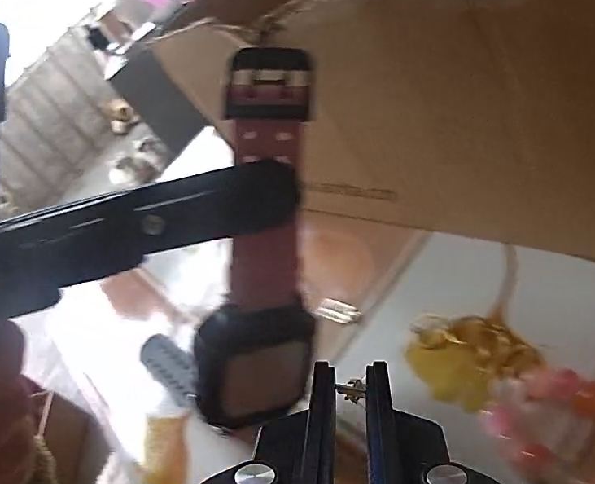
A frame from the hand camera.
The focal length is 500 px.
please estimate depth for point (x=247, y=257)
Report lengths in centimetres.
In this image, the depth of point (x=247, y=257) is roughly 14.0 centimetres.
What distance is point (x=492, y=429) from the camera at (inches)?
From where the picture was taken, point (x=492, y=429) is about 5.8 inches away.
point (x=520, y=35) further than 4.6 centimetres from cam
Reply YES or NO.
YES
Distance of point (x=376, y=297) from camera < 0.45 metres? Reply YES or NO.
YES
